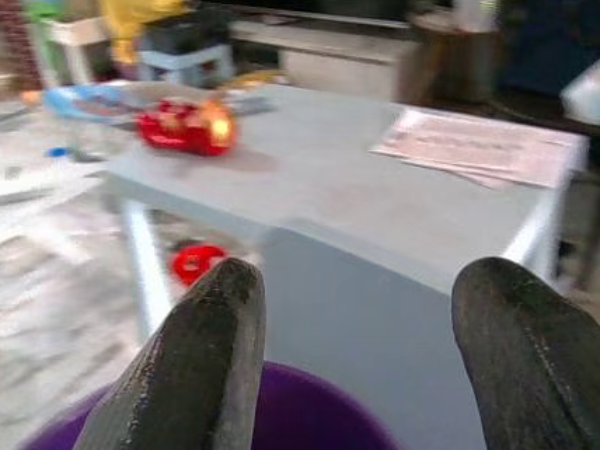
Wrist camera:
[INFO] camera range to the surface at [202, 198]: 88.9 centimeters.
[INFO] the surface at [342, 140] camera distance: 102.1 centimeters.
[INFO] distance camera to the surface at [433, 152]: 96.2 centimeters.
